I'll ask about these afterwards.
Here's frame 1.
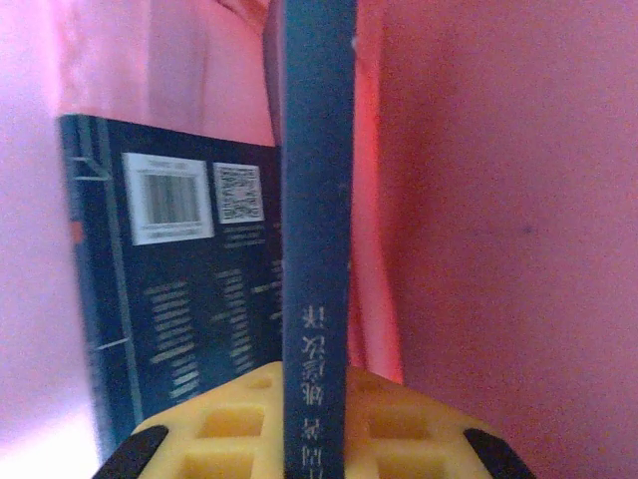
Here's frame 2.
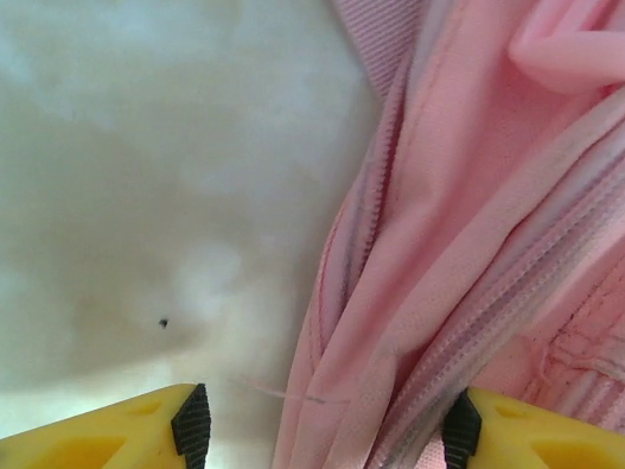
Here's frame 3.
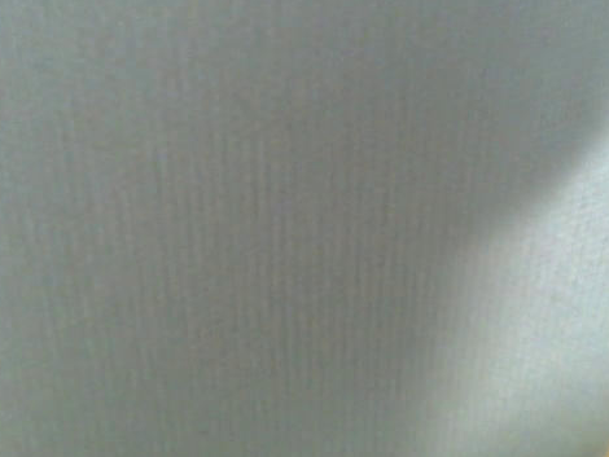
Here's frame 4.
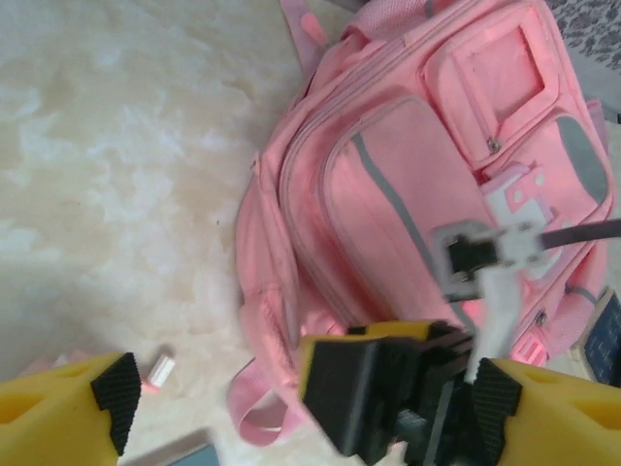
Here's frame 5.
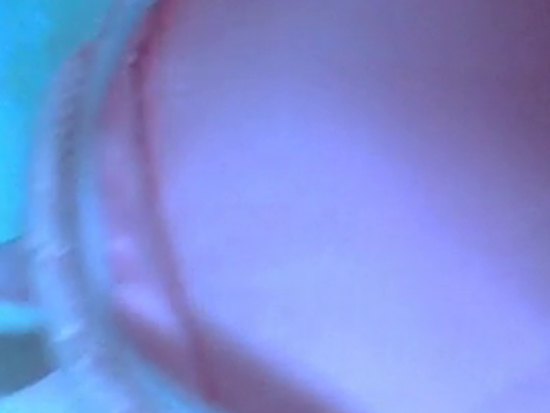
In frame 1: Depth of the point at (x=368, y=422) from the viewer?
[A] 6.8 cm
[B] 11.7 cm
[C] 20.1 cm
A
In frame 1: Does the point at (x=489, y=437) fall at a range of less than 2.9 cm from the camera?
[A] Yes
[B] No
B
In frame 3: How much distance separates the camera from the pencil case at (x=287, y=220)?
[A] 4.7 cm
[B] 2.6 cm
A
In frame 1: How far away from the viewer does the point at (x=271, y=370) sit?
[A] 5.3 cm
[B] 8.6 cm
B
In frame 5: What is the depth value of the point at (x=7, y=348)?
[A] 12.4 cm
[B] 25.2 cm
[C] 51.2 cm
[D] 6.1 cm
B
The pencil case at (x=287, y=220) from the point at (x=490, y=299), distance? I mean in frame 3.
2.2 cm
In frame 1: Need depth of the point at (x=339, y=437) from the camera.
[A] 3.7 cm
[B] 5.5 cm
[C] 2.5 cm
B
